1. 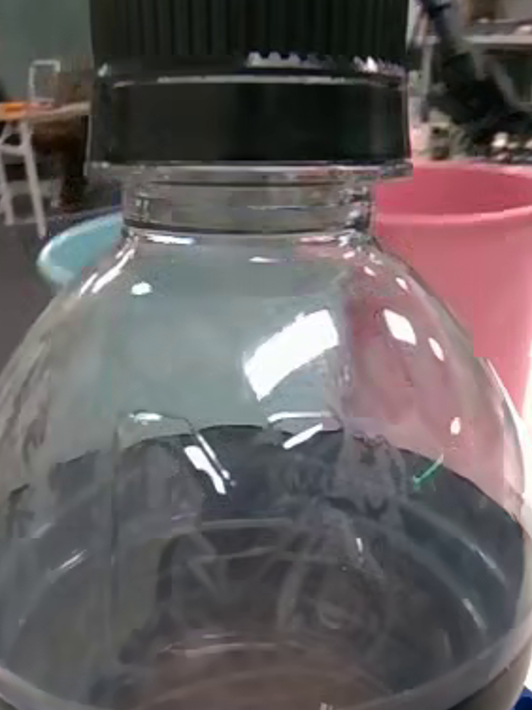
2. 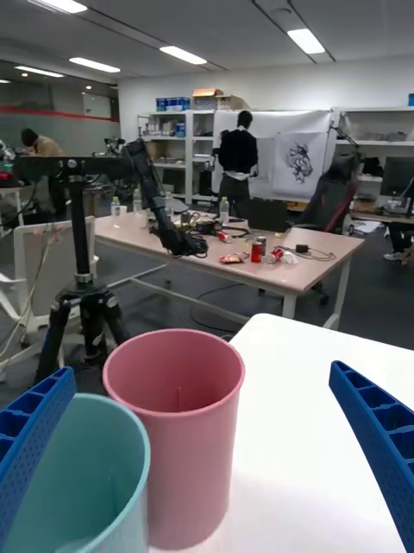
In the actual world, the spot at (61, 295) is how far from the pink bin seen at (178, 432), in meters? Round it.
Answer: Measured point to point, the spot at (61, 295) and the pink bin seen at (178, 432) are 0.6 metres apart.
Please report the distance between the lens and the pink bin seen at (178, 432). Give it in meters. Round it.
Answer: The range from the camera to the pink bin seen at (178, 432) is 0.3 metres.
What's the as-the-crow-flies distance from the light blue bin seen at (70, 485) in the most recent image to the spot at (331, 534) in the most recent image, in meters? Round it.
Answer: The distance from the light blue bin seen at (70, 485) in the most recent image to the spot at (331, 534) in the most recent image is 0.3 metres.
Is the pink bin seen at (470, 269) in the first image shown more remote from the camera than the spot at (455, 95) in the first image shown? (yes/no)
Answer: No
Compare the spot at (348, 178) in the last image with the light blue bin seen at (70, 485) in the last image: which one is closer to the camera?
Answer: Checking the spot at (348, 178) in the last image against the light blue bin seen at (70, 485) in the last image, the one with less depth is the light blue bin seen at (70, 485) in the last image.
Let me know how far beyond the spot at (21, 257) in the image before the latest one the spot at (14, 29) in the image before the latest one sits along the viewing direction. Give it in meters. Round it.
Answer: How much farther the spot at (14, 29) in the image before the latest one is than the spot at (21, 257) in the image before the latest one from the camera: 2.0 metres.
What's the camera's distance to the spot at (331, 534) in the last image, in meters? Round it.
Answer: The spot at (331, 534) in the last image sits 0.4 metres from the camera.
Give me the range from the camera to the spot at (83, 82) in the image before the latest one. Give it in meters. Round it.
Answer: From the lens, the spot at (83, 82) in the image before the latest one is about 4.8 metres away.
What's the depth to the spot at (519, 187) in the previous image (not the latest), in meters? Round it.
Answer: From the lens, the spot at (519, 187) in the previous image (not the latest) is about 0.5 metres away.
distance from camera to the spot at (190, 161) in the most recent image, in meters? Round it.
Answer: Looking through the camera, the spot at (190, 161) in the most recent image is about 7.1 metres away.
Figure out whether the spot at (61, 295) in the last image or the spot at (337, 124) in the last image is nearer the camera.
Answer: In the comparison between the spot at (337, 124) in the last image and the spot at (61, 295) in the last image, the closer to the camera is the spot at (61, 295) in the last image.
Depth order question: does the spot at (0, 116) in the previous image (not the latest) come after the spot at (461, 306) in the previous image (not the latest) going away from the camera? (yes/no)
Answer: Yes
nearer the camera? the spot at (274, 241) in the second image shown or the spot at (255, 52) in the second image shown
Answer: Comparing the spot at (274, 241) in the second image shown and the spot at (255, 52) in the second image shown, the smaller distance from the camera belongs to the spot at (274, 241) in the second image shown.
